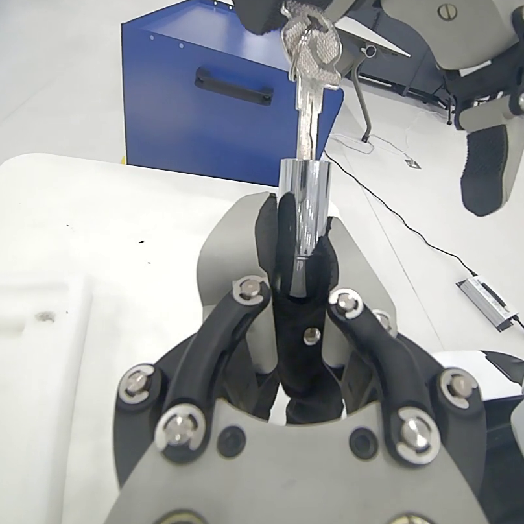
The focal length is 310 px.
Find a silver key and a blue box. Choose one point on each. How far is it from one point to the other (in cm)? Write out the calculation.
Silver key: at (310, 36), depth ≈ 10.7 cm
Blue box: at (209, 91), depth ≈ 57.6 cm
Difference in the image plane ≈ 25.2 cm
Depth difference = 57.6 - 10.7 = 46.9 cm
Total distance = √(difference in the image plane² + depth difference²) = √(25.2² + 46.9²) = 53.2 cm
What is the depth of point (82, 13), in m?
2.964
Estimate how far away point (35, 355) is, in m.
0.271
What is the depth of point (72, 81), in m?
1.945
